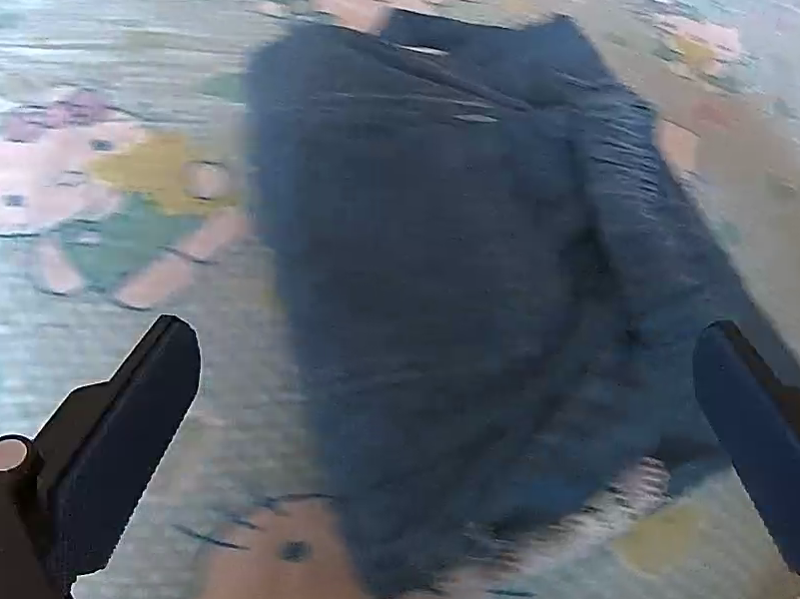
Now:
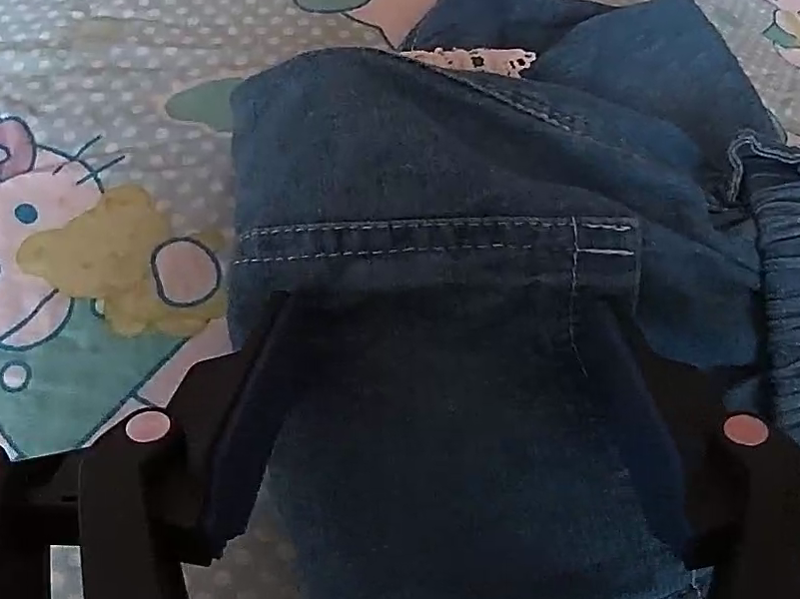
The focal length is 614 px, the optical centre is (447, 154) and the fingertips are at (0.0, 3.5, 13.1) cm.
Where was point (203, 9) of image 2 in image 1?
[219, 29]
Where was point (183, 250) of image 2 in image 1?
[205, 168]
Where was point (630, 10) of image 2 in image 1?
[519, 30]
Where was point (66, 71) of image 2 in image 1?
[125, 63]
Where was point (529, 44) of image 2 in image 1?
[442, 49]
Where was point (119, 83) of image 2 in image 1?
[164, 72]
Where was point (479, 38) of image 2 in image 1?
[407, 45]
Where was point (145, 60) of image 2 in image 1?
[181, 59]
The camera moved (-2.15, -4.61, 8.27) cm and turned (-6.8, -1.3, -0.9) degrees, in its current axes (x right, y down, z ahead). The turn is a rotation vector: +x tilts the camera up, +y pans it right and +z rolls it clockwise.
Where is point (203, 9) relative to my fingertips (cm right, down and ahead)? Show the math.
In image 1: (219, 29)
Lens distortion: large, but it has little effect on this depth
Without the rotation = (219, 29) rotated by (6.8, 1.3, 0.9) degrees = (230, -51)
Disparity in y = -51 - 9 = -60 px
Pixels from centre = -51 - 154 = -205 px
Depth = (focal length * move down - pixels from centre * move ahead) / disparity = (614 * (-4.61) - (-205) * 8.27) / (-60) = (-2830.54 - (-1695.35)) / (-60) = -1135.19 / (-60) = 18.9 cm
Right of the camera: about -8.1 cm
Down from the camera: about -4.8 cm
From the fingertips = (right, down, depth) - fingertips = (-8.1, -4.8, 18.9) - (0.0, 3.5, 13.1) = (-8.1, -8.3, 5.8) cm
Between the fingers? no
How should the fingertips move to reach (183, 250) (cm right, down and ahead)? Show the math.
In image 1: (205, 168)
Lens distortion: large, but it has little effect on this depth
Without the rotation = (205, 168) rotated by (6.8, 1.3, 0.9) degrees = (220, 91)
Disparity in y = 91 - 250 = -159 px
Pixels from centre = 91 - 154 = -63 px
Depth = (focal length * move down - pixels from centre * move ahead) / disparity = (614 * (-4.61) - (-63) * 8.27) / (-159) = (-2830.54 - (-521.01)) / (-159) = -2309.53 / (-159) = 14.5 cm
Right of the camera: about -6.7 cm
Down from the camera: about 2.5 cm
From the fingertips = (right, down, depth) - fingertips = (-6.7, 2.5, 14.5) - (0.0, 3.5, 13.1) = (-6.7, -1.0, 1.4) cm
Between the fingers? no
